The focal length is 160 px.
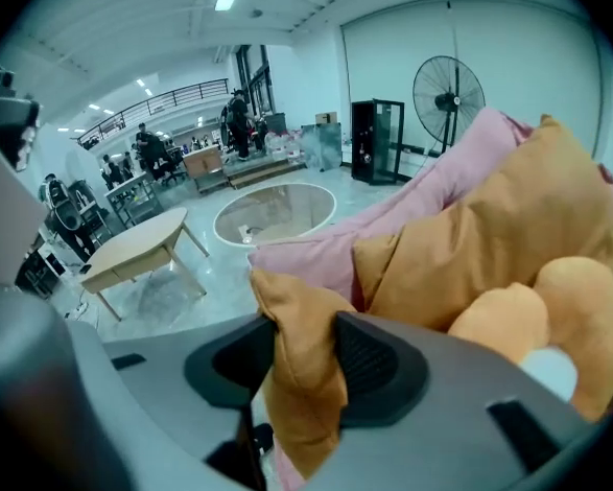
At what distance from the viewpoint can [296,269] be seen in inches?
10.28

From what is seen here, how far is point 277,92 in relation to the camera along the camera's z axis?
9.554 ft

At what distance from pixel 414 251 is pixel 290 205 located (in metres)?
0.907

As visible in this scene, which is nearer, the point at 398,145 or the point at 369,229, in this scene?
the point at 369,229

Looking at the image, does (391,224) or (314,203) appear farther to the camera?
(314,203)

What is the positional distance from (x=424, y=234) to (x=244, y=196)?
3.102 ft

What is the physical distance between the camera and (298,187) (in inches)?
36.79

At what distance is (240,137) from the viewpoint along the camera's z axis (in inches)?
110.96

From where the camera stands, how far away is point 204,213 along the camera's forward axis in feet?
6.096

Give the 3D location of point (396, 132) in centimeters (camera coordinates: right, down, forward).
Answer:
(109.0, -134.1, 145.5)

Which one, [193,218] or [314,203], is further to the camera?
[193,218]

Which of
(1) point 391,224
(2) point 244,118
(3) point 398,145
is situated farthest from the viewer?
(2) point 244,118

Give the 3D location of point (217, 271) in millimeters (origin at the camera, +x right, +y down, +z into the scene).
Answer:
(-665, 200, 1086)

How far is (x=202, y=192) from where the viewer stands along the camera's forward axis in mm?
2422

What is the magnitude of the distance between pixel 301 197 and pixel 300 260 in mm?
781

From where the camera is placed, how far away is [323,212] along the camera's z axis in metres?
0.852

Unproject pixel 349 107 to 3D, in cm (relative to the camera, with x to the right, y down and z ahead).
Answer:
(75.7, -239.0, 209.1)

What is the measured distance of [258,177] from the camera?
97.47 inches

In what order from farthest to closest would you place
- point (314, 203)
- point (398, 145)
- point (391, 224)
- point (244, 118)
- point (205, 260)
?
point (244, 118) > point (398, 145) > point (205, 260) > point (314, 203) > point (391, 224)

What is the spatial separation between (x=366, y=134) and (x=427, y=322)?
2.285 metres

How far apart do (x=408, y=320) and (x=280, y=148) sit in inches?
130.22

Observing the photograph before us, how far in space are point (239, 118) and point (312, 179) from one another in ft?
7.272

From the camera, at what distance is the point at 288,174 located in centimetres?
260.5
